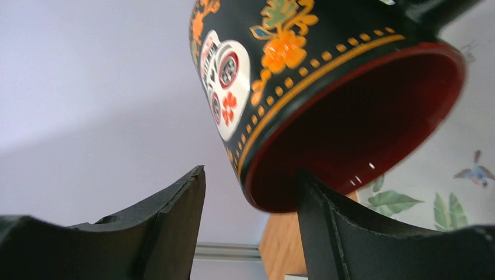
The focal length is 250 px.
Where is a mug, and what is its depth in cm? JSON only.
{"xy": [332, 76], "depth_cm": 7.9}
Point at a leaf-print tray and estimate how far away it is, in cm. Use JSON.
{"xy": [434, 192], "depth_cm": 24.4}
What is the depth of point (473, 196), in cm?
21.2
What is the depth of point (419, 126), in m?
0.14
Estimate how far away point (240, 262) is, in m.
0.65
